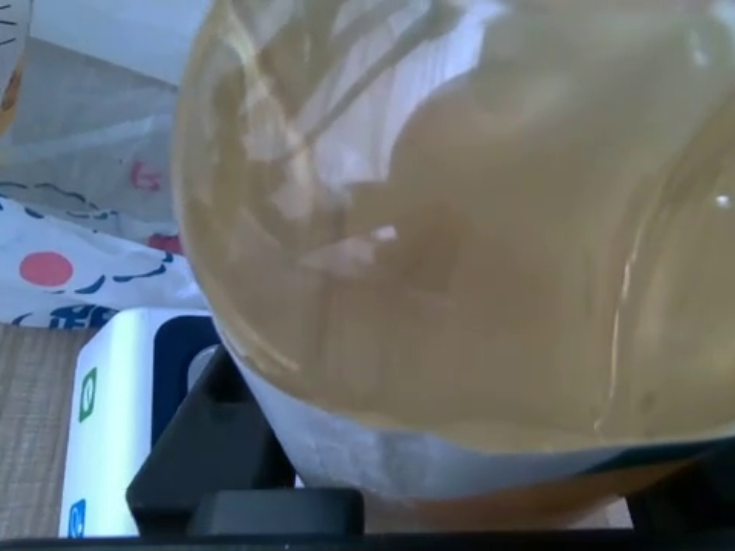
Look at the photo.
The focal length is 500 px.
How far from the camera would you say pixel 45,124 is? (Unit: cm)
Answer: 26.5 cm
how far between pixel 40,459 and pixel 6,331
(Unit: cm)
Answer: 5.2 cm
How far is pixel 58,279 away from pixel 149,257? (Unit: cm)
Answer: 2.9 cm
is pixel 149,257 further away than 40 cm from cam
Yes or no?
Answer: no
Tell me: pixel 91,169 or pixel 40,459, which is nearer the camera?
Answer: pixel 40,459
Can you tell how far pixel 6,331 is from the camera? (Unit: cm)
Answer: 20.3 cm
Estimate the distance from the camera to pixel 48,470. (Unit: cm)
Answer: 19.1 cm
Please tell me the depth of pixel 58,279 as seen from the camera. (Unit: cm)
Answer: 17.7 cm
